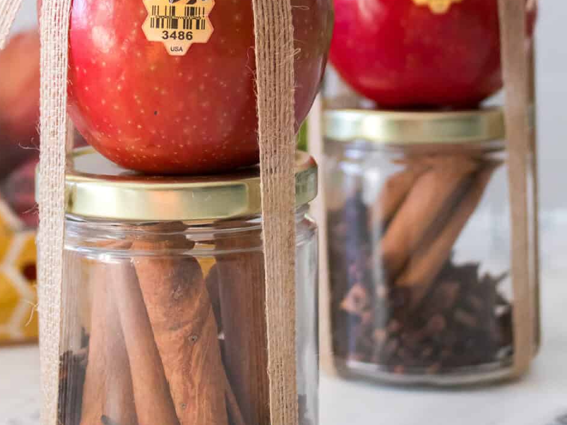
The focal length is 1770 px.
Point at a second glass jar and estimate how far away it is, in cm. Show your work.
Position in the image: (419, 244)
Endpoints: (404, 112), (434, 385)
Size in the image = sqrt((434 - 404)^2 + (385 - 112)^2) = 275 px
Actual size ≈ 10.1 cm
Depth = focal length * actual size / size in the image = 1770 * 10.1 / 275 = 65.0 cm
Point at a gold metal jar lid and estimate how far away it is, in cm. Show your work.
Position in the image: (169, 192)
Endpoints: (65, 192), (315, 192)
Size in the image = 315 - 65 = 250 px
Actual size ≈ 7.3 cm
Depth = focal length * actual size / size in the image = 1770 * 7.3 / 250 = 51.7 cm
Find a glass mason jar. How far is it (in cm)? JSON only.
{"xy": [174, 352], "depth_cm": 51.0}
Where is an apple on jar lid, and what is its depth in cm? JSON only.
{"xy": [185, 33], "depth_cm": 50.9}
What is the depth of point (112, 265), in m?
0.522
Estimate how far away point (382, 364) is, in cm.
65.6
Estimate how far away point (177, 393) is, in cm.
51.0
